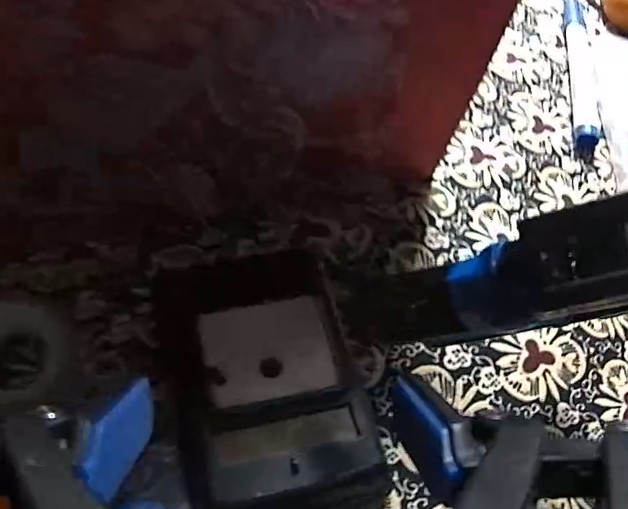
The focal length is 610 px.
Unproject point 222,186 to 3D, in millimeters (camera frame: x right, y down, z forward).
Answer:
(-32, -23, 208)

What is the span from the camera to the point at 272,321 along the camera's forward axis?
183 mm

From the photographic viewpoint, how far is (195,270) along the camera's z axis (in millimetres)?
191

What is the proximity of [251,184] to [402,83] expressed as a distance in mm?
63

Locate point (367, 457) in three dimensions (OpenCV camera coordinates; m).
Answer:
(0.016, 0.058, 0.168)

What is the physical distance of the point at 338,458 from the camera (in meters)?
0.17

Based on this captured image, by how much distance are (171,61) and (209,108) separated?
2.4 centimetres

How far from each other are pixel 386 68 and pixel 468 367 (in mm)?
107

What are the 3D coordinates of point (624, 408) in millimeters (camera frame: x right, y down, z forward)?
(122, 61, 211)

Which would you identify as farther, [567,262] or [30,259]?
[30,259]

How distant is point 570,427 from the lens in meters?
0.20

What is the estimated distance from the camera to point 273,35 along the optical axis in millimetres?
156

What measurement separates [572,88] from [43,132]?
263mm

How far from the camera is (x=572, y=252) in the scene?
0.10 meters

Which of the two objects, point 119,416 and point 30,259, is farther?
point 30,259

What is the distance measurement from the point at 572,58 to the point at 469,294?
23.9 centimetres

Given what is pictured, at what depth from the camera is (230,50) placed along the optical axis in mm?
155

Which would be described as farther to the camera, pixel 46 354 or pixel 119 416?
pixel 46 354

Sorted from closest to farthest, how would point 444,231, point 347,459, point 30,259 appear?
point 347,459, point 30,259, point 444,231

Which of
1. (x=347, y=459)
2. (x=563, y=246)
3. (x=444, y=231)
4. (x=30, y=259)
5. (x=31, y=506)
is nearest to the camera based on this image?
(x=31, y=506)

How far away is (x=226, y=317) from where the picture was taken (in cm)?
18.1

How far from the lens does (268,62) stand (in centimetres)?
16.4

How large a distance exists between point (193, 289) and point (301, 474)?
0.216 ft
